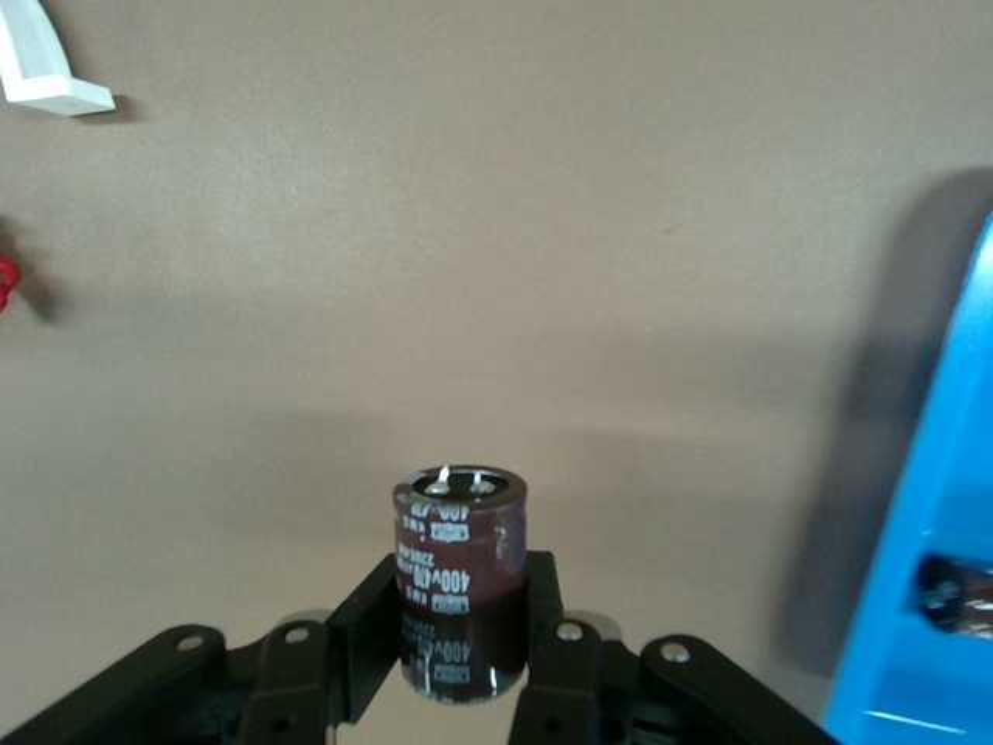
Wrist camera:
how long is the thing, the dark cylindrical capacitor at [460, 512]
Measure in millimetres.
around 50 mm
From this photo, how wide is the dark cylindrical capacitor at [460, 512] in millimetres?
27 mm or so.
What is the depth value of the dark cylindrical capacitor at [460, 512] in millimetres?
I'd say 122 mm.
